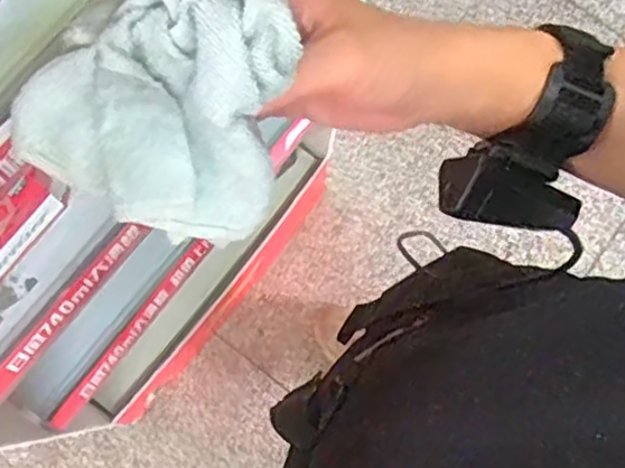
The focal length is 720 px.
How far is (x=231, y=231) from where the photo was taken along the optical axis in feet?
1.159

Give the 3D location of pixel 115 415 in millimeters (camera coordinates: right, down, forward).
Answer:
(-352, 326, 1271)

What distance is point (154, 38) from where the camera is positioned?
278 mm

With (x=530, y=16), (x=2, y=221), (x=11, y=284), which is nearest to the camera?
(x=2, y=221)

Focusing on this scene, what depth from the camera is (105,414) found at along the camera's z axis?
1239 mm

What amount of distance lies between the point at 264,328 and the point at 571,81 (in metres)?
1.146

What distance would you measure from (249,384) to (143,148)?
1.142 m

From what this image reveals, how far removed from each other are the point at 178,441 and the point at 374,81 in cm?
120.4

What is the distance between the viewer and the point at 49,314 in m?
0.652

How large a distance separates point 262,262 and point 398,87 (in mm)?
1156

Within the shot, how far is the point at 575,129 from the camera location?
1.154 ft

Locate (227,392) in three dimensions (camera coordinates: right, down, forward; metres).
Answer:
(-0.166, 0.311, 1.401)

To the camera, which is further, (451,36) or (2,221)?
(2,221)

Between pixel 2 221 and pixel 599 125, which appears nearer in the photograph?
pixel 599 125

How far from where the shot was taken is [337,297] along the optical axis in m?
1.464

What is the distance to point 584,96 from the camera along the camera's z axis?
1.112ft

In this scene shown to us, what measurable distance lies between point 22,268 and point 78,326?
10.20 inches

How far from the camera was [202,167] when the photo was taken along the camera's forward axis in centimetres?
33.4

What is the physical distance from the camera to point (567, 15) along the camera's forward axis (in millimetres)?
1637

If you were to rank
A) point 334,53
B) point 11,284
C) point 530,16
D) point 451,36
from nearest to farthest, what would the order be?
point 334,53
point 451,36
point 11,284
point 530,16

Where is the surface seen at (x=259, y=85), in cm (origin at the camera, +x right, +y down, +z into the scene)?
(-2.0, -5.6, 27.6)

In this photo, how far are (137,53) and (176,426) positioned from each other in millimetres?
1196

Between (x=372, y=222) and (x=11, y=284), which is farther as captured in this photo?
(x=372, y=222)
